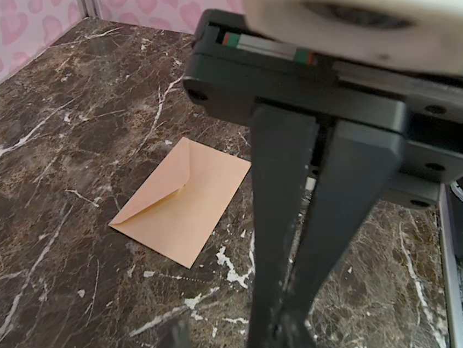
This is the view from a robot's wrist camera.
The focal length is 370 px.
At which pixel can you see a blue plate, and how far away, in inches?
This image doesn't seem to have a blue plate in it.
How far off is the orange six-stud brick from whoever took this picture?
I can't tell, because I don't see any orange six-stud brick.
